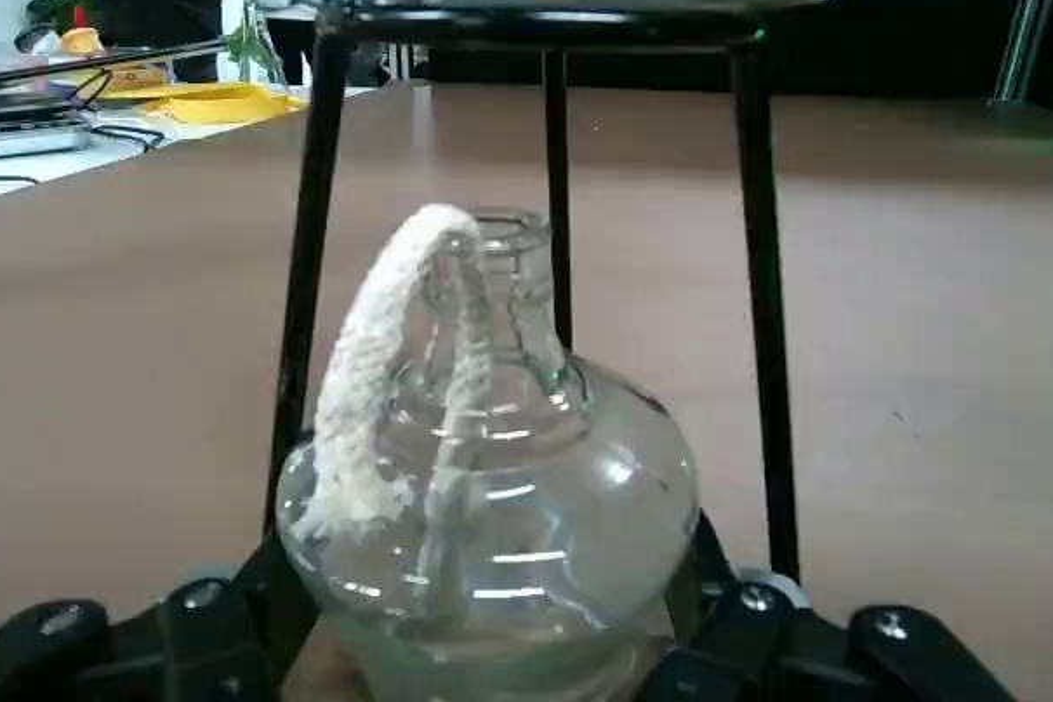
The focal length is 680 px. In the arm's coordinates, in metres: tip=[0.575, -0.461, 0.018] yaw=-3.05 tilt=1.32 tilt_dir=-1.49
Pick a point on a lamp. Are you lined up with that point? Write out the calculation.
Lamp: pixel (499, 511)
Where the gripper would land if lowered straight down: (502, 513)
Error right in the picture ≈ 0.002 m
Error up in the picture ≈ -0.032 m
Picture right, in the arm's axes = (cos(yaw), sin(yaw)) = (cos(-3.05), sin(-3.05)) = (-0.996, -0.091)
Picture up, in the arm's axes = (-sin(yaw), cos(yaw)) = (0.091, -0.996)
Move = error right × picture right + error up × picture up = 0.002 × (-0.996, -0.091) + (-0.032) × (0.091, -0.996) = (-0.005, 0.032) m
New position = tip + move = (0.575, -0.461) + (-0.005, 0.032) = (0.570, -0.429) m
Length of the move = √((-0.005)² + 0.032²) = 0.032 m
Lined up (within 0.02 m)? 0.032 ≥ 0.02, so no
